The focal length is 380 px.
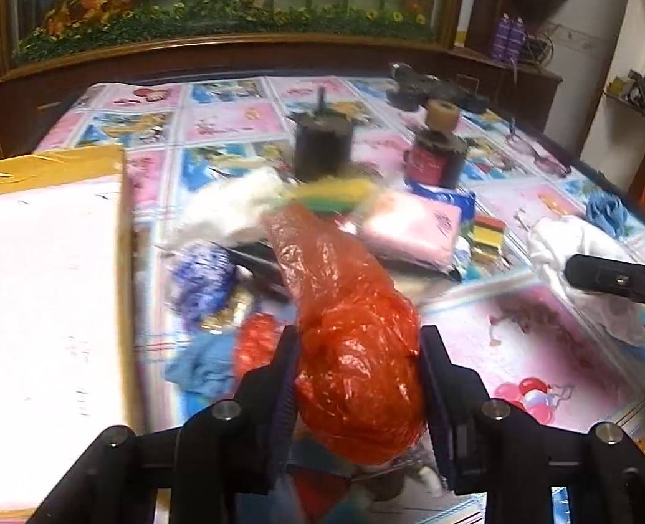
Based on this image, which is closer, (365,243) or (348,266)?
(348,266)

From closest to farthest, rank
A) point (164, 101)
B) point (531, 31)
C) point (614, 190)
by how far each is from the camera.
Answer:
1. point (614, 190)
2. point (164, 101)
3. point (531, 31)

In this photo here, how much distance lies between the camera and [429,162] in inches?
13.96

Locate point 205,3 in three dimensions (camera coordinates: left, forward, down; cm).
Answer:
(45.3, 111.8, -92.5)

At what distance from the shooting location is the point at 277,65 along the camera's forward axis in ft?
4.153

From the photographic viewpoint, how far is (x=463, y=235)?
273 mm

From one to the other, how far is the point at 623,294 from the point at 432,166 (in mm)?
236

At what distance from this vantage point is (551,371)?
0.217 m

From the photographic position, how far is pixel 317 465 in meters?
0.173

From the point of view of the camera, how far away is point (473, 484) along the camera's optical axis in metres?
0.063

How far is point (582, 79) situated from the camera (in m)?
1.322

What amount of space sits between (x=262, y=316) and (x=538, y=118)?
189.6 centimetres

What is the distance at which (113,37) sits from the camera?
104.8 centimetres

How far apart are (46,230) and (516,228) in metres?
0.443

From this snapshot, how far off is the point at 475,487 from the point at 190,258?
0.222m

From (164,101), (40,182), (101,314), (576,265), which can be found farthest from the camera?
(164,101)

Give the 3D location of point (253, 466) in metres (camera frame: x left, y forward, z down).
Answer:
(0.015, 0.068, 0.041)

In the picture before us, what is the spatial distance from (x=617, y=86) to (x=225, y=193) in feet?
4.844

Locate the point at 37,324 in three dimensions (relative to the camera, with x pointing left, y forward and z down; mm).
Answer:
(197, 207, 46)

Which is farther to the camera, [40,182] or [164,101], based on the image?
[164,101]

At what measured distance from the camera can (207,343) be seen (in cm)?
18.5

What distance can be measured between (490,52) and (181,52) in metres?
1.301

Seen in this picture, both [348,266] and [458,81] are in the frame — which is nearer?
[348,266]
